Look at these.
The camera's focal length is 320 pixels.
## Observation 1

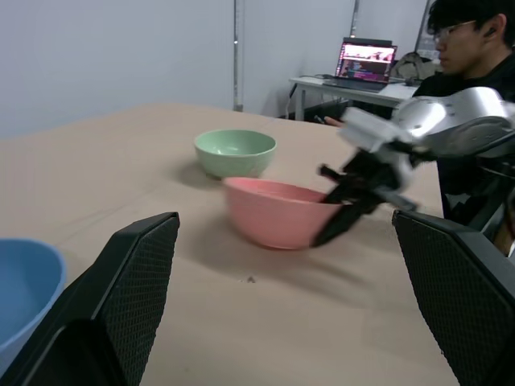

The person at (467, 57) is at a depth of 34.4 inches.
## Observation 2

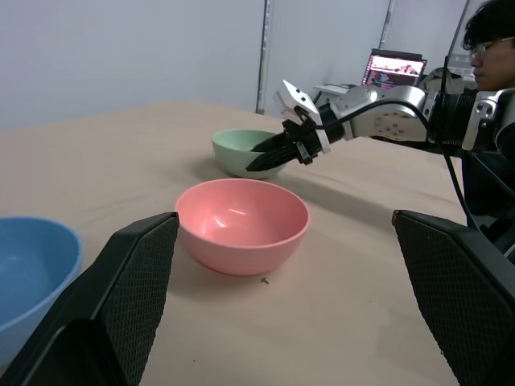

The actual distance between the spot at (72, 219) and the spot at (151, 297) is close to 13.2 inches.
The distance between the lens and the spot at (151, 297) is 3.0 inches.
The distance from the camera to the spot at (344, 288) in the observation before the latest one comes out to 11.8 inches.
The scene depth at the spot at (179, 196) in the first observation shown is 17.3 inches.
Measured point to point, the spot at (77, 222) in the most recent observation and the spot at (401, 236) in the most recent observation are 13.9 inches apart.
